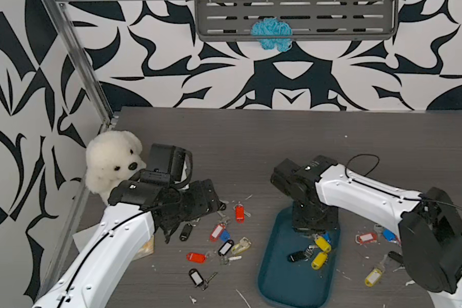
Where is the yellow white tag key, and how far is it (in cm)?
(374, 276), 89.7 cm
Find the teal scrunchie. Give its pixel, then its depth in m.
(267, 26), 0.923 m
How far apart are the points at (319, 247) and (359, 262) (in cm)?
10.0
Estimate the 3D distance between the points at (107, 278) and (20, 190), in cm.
53.5
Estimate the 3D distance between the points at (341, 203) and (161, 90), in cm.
75.9
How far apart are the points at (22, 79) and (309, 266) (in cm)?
77.4
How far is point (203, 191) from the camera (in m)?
0.749
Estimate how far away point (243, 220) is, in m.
0.984
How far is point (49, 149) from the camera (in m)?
0.975
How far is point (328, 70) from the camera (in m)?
1.150
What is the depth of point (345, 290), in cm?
89.7
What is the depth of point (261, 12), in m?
0.957
